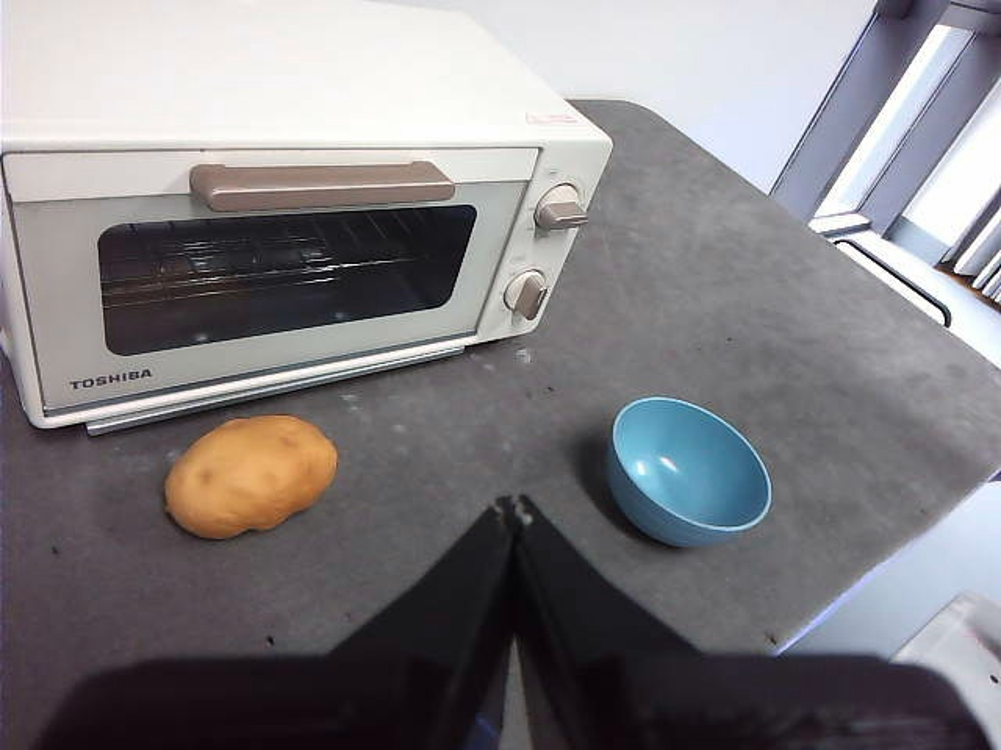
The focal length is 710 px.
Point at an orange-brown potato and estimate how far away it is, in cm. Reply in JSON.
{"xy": [252, 474], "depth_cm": 39.0}
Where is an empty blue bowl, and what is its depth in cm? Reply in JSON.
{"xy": [688, 471], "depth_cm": 55.0}
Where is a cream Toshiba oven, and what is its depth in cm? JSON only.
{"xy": [283, 235], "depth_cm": 40.2}
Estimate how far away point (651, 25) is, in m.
1.16
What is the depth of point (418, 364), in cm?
57.5
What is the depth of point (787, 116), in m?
1.63
